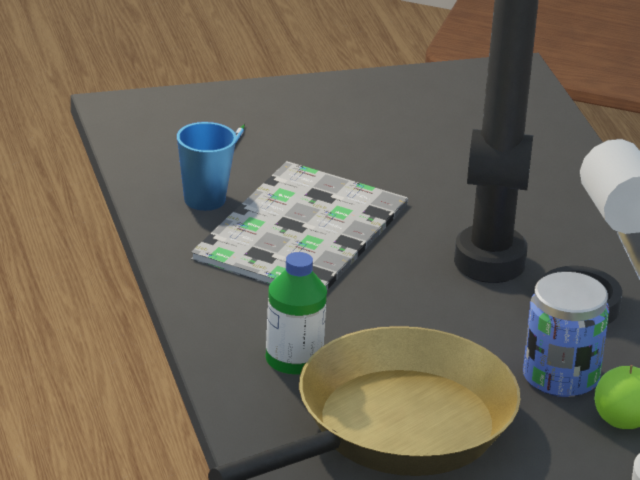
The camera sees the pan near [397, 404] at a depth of 2.83 m.
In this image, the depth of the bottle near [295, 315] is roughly 2.83 m.
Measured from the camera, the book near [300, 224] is 3.12 m away.
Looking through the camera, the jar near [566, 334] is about 2.81 m away.
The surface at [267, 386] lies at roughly 2.85 m from the camera.
